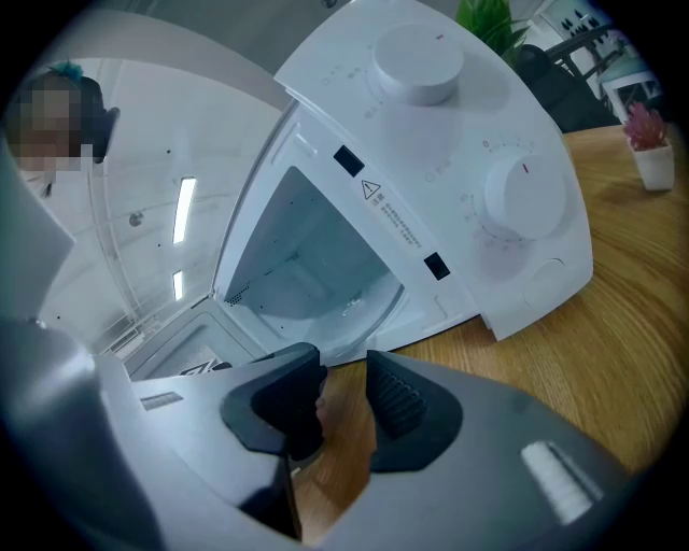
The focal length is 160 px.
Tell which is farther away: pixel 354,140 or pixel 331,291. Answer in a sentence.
Measured from the camera, the farther of pixel 354,140 and pixel 331,291 is pixel 331,291.
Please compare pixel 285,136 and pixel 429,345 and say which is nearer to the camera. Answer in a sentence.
Looking at pixel 285,136 and pixel 429,345, what sits nearer the lens is pixel 285,136.
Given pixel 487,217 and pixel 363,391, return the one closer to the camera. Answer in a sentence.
Of pixel 487,217 and pixel 363,391, the shallower in depth is pixel 487,217.
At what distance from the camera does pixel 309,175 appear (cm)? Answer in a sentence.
Seen from the camera, pixel 309,175 lies at a depth of 12cm.
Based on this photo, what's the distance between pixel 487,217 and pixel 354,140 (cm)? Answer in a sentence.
The distance from pixel 487,217 to pixel 354,140 is 9cm.
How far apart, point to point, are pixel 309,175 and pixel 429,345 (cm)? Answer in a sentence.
The distance from pixel 309,175 to pixel 429,345 is 21cm.
